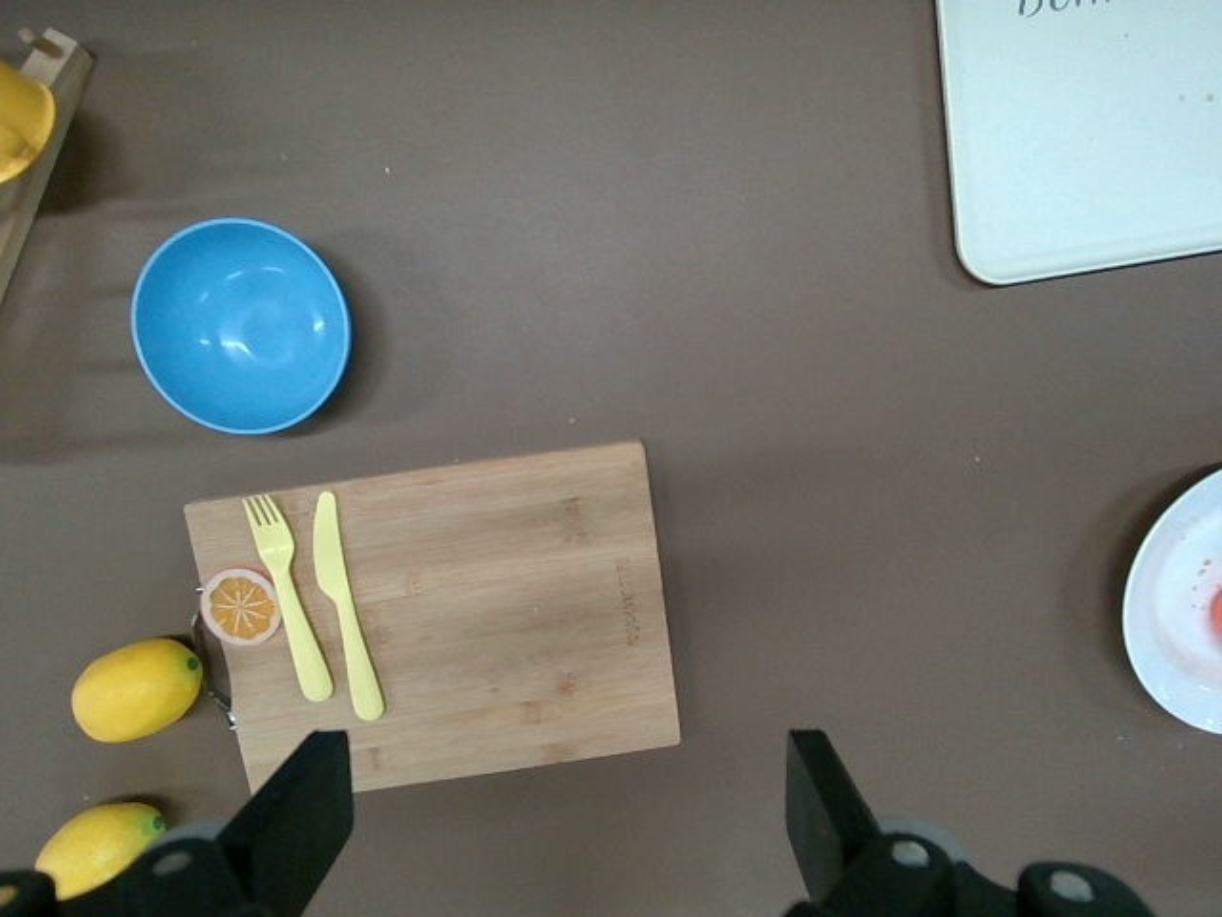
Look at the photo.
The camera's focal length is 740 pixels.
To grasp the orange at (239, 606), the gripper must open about 55 mm.
